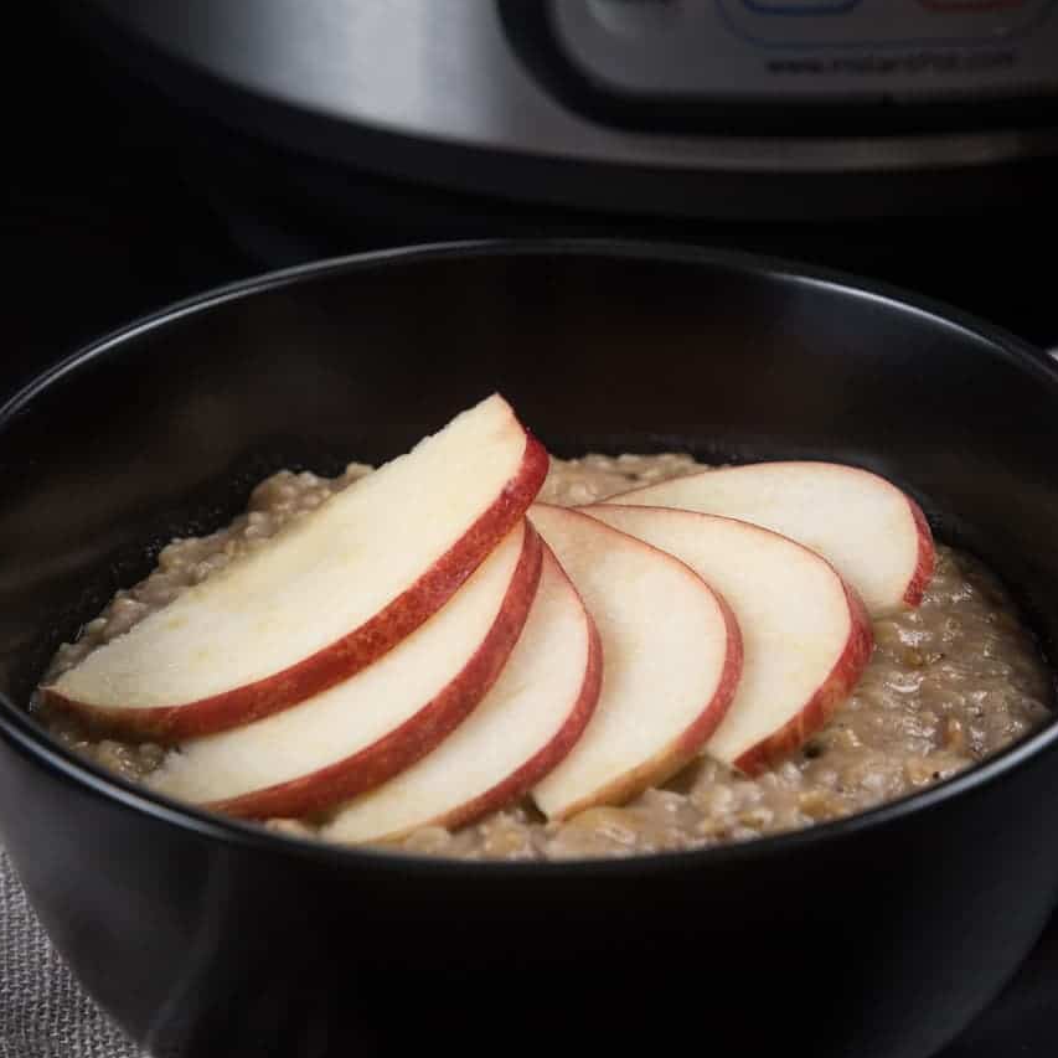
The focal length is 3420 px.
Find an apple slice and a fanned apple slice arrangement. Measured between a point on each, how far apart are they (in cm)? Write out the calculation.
Apple slice: at (315, 589), depth ≈ 44.3 cm
Fanned apple slice arrangement: at (511, 634), depth ≈ 42.7 cm
Offset in the image plane ≈ 2.7 cm
Depth offset = 44.3 - 42.7 = 1.6 cm
Total distance = √(offset in the image plane² + depth offset²) = √(2.7² + 1.6²) = 3.1 cm
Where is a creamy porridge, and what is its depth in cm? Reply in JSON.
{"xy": [850, 765], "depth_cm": 41.9}
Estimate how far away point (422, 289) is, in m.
0.49
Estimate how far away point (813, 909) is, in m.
0.37
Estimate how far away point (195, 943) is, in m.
0.38
